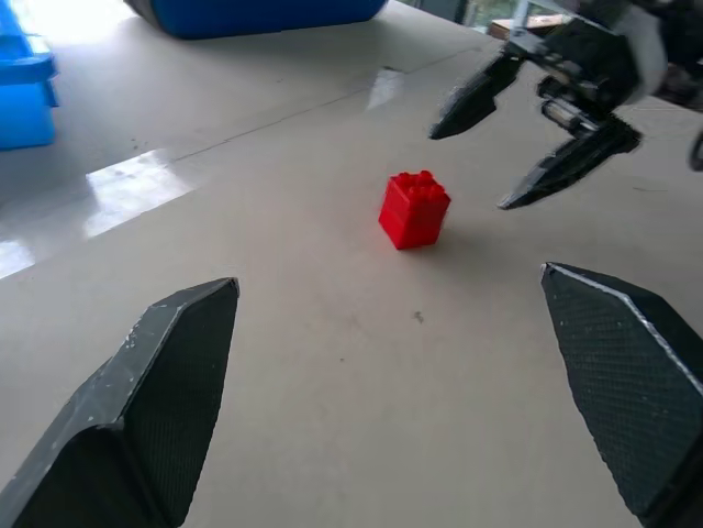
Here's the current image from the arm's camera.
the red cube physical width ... 4.1 centimetres
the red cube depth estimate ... 26.2 centimetres
